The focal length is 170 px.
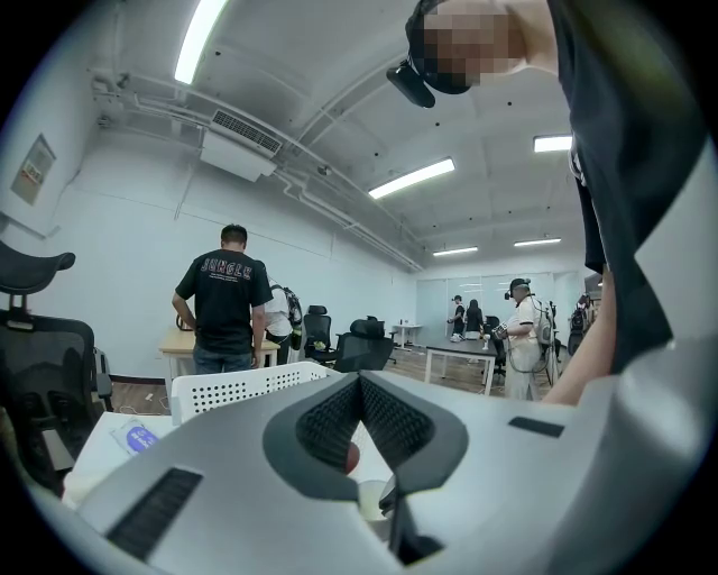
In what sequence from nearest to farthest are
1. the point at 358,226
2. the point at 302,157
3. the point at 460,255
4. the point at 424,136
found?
the point at 424,136
the point at 302,157
the point at 358,226
the point at 460,255

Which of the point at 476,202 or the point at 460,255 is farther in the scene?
the point at 460,255

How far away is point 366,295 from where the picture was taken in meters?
4.348

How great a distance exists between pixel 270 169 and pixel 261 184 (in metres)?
0.672

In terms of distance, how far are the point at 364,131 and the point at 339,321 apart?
11.636 ft

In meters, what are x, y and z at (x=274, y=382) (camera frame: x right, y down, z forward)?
(-0.229, 0.258, 0.398)

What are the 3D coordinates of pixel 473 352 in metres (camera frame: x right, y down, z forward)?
(1.284, 0.719, 1.609)

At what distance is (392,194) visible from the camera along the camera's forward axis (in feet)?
12.002

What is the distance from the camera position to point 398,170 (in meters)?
2.860

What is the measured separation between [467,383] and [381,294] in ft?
10.239

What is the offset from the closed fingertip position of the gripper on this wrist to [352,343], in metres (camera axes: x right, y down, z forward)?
(-0.063, 0.476, 1.458)

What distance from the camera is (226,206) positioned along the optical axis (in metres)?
1.984

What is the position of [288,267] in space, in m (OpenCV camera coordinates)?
(-1.210, -0.343, 2.809)

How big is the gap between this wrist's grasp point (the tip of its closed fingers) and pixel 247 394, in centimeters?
42.1

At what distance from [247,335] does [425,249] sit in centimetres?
532.4

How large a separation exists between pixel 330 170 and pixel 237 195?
150.1cm

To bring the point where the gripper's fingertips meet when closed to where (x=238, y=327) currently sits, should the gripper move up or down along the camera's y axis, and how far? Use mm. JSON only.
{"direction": "down", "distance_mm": 189}

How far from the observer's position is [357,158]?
8.674ft

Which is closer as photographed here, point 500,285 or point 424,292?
point 500,285

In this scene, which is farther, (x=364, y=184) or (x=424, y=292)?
(x=424, y=292)

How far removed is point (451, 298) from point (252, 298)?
5.852 metres

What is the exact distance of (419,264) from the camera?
5.897 metres

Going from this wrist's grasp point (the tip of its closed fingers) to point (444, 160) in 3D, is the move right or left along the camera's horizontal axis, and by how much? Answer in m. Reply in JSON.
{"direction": "right", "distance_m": 1.015}

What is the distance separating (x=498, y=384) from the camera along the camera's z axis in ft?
7.574

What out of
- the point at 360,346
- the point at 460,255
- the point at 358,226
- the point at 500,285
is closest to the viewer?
the point at 360,346

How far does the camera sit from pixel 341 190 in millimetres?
3028

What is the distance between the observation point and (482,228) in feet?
13.807
